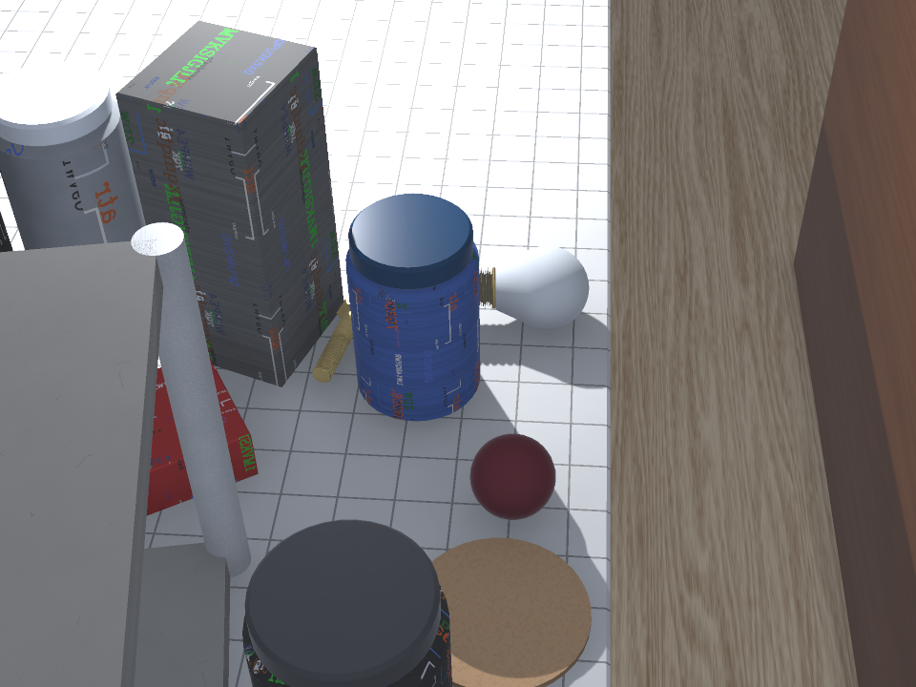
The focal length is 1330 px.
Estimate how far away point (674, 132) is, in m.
2.116
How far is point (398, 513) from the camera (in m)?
0.705
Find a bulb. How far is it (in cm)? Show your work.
Position in the image: (537, 287)
Edges: (533, 248), (533, 327)
Apparent size = 327 - 248 = 79 px
True size ~ 4.7 cm
Distance = focal length * true size / apparent size = 1330 * 4.7 / 79 = 79.1 cm
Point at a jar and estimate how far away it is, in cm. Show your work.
Position in the image: (414, 306)
Edges: (410, 193), (415, 420)
Apparent size = sqrt((415 - 410)**2 + (420 - 193)**2) = 227 px
True size ~ 12.6 cm
Distance = focal length * true size / apparent size = 1330 * 12.6 / 227 = 73.8 cm
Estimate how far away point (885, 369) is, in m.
1.329
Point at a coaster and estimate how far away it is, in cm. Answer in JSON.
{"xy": [511, 614], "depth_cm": 65.3}
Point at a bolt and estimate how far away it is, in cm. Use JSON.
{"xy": [335, 345], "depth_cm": 77.9}
